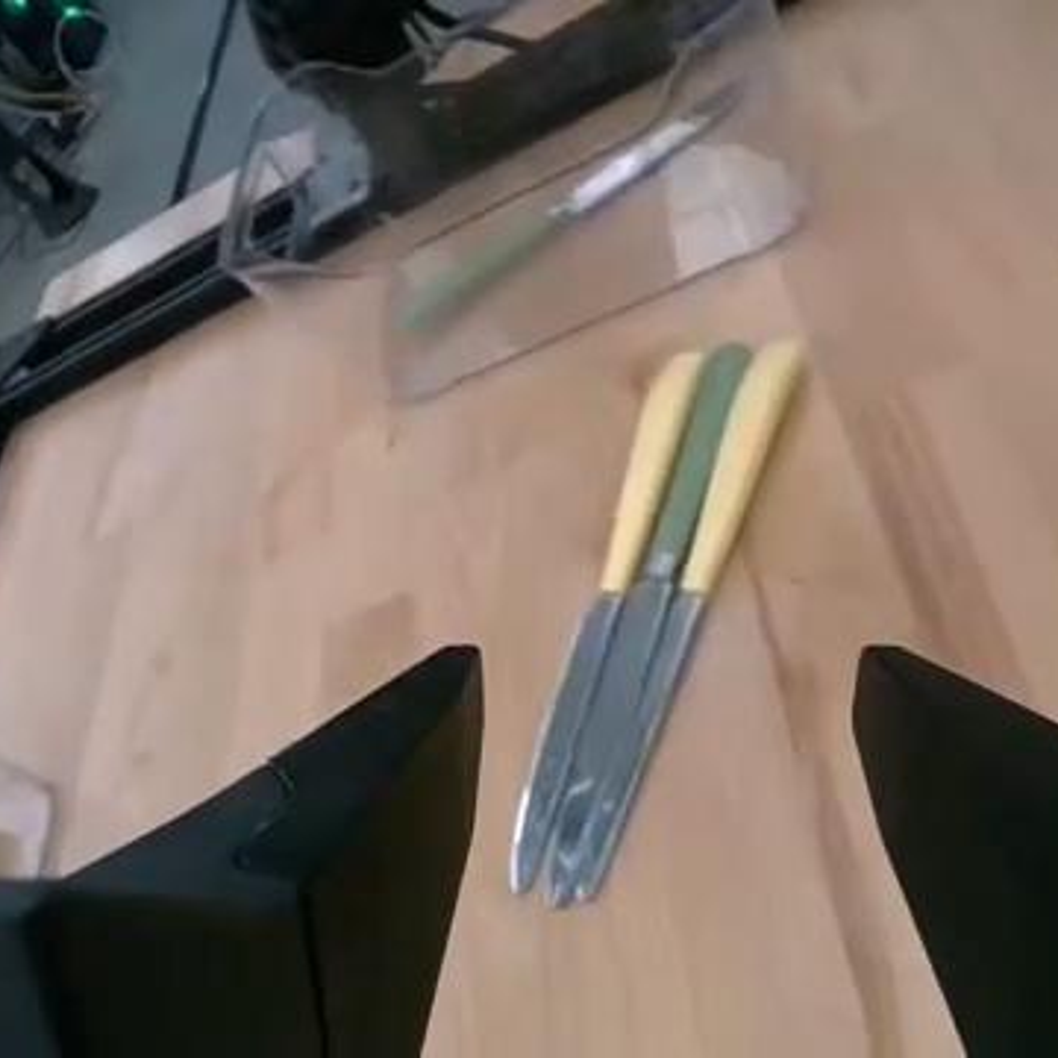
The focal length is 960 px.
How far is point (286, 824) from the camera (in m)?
0.065
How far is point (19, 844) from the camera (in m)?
0.436
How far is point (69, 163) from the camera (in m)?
3.777
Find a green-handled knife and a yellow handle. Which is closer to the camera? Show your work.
Green-handled knife: at (648, 601), depth ≈ 34.6 cm
Yellow handle: at (674, 386), depth ≈ 39.4 cm
Comparison: 34.6 < 39.4
Answer: green-handled knife
